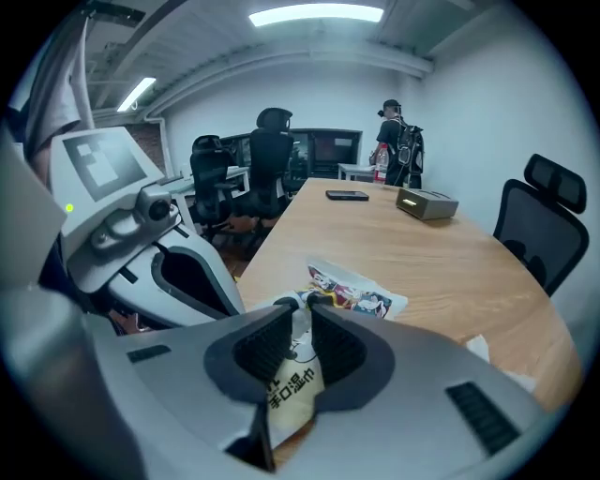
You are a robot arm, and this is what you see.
[INFO] further back: the point at column 322, row 165 or the point at column 404, row 155: the point at column 322, row 165
[INFO] further back: the person at column 397, row 151 or the point at column 411, row 307: the person at column 397, row 151
[INFO] further back: the point at column 193, row 167 or the point at column 415, row 173: the point at column 415, row 173
[INFO] further back: the point at column 279, row 189 or the point at column 334, row 170: the point at column 334, row 170
